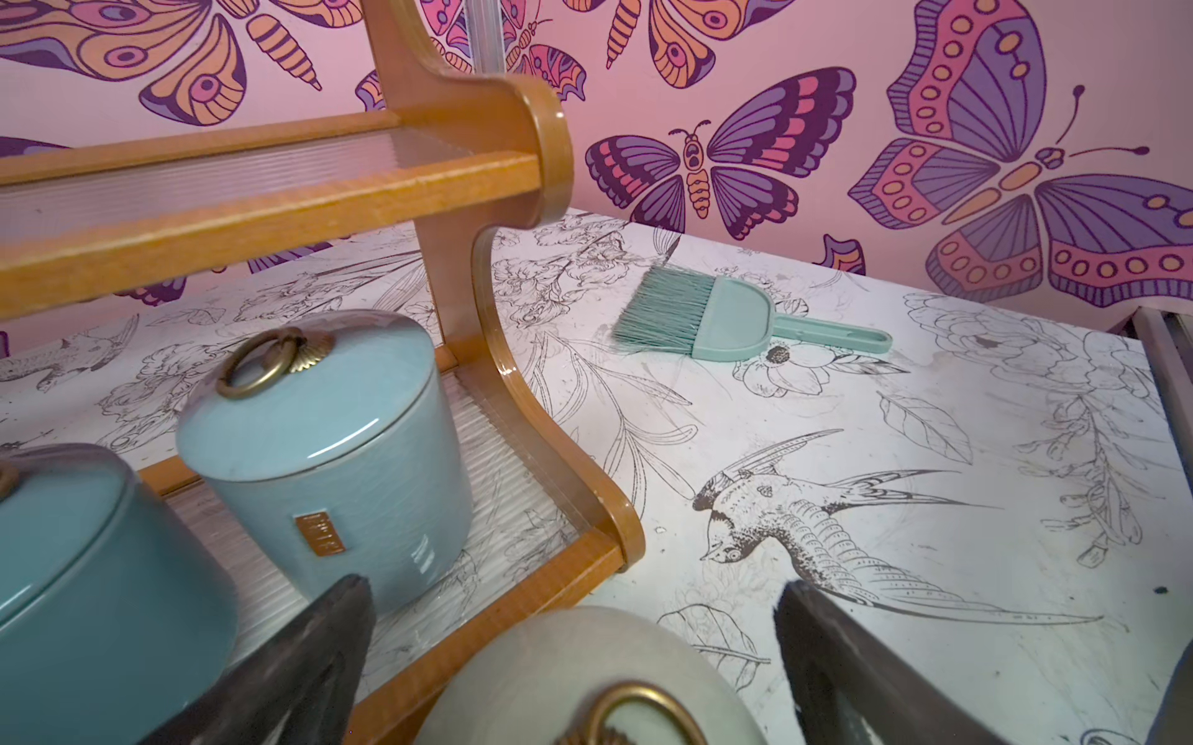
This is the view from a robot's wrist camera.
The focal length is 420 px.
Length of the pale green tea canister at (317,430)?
I'd say 0.109 m.

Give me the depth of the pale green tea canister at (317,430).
Estimated at 0.121 m.

